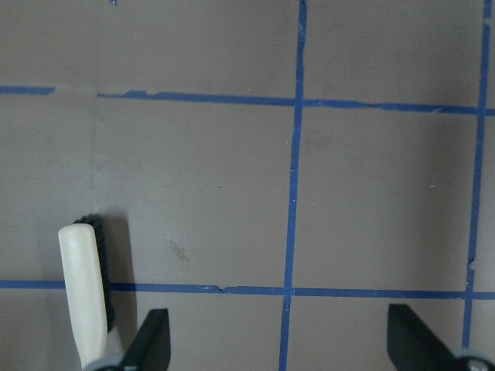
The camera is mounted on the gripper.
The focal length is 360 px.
How much more forward travel do the fingers need to be level with the brush handle at (76,237)?
(A) 11.6 centimeters
(B) 23.1 centimeters
(C) 45.7 centimeters
B
how much left or right till im lined up with the brush handle at (76,237)
(A) right: 20.2 centimeters
(B) left: 20.2 centimeters
B
